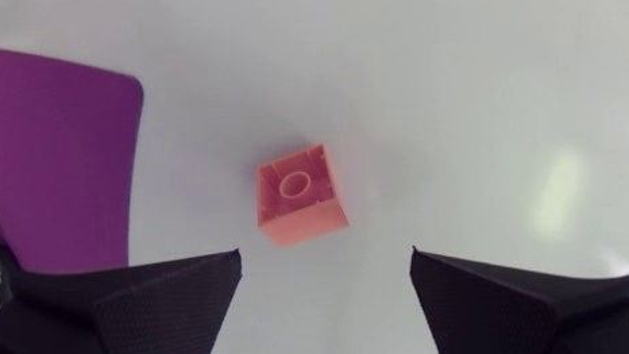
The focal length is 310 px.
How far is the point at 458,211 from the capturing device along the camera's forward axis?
0.466 feet

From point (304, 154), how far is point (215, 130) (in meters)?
0.047

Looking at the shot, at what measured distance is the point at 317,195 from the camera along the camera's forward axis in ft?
0.389

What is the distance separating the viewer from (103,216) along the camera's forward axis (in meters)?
0.156

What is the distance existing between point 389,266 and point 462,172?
61 mm

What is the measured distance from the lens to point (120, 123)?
141 mm

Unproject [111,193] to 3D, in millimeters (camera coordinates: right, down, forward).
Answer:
(-120, 10, 152)

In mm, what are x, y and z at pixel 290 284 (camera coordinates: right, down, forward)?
(-13, 58, 159)

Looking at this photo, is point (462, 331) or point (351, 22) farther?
point (351, 22)

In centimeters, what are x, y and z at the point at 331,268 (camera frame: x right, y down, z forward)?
(0.9, 4.8, 15.5)

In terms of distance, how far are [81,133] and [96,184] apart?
33mm

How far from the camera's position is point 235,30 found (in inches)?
5.07

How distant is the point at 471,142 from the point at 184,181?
5.73 inches

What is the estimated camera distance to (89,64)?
13.6 cm

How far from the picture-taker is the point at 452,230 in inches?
5.70

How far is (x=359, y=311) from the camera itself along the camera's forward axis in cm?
16.0

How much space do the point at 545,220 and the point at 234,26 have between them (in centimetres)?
19.7

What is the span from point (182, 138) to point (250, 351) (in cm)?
14.0

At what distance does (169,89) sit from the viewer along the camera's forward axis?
0.138 m

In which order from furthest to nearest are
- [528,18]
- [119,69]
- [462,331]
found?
[119,69]
[528,18]
[462,331]

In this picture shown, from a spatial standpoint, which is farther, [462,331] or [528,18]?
[528,18]

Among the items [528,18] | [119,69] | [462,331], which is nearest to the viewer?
[462,331]
